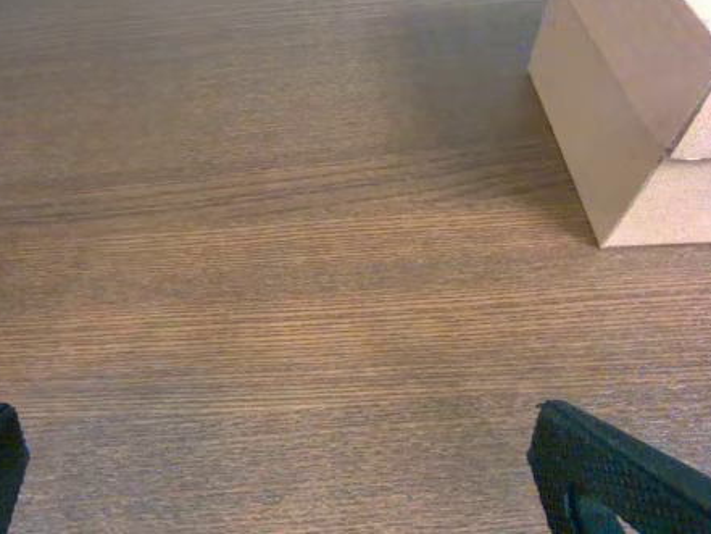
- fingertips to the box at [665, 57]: 190 millimetres
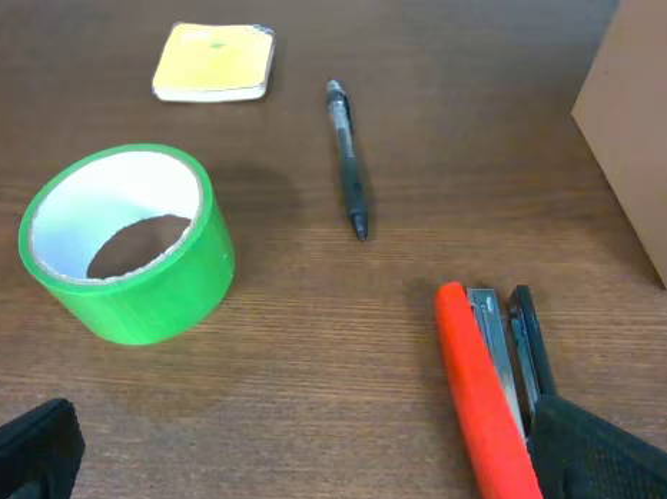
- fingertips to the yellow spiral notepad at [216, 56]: 323 millimetres
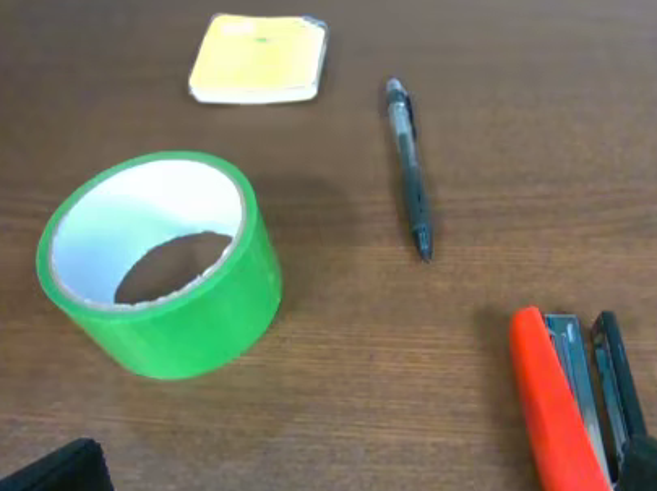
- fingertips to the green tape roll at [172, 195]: 191 millimetres
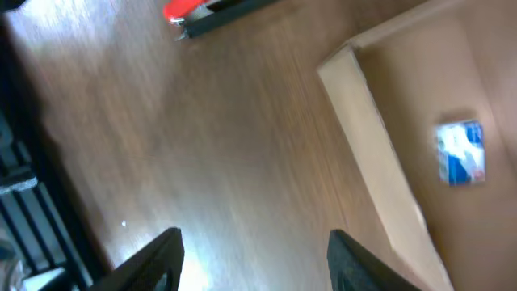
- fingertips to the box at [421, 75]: 230 millimetres
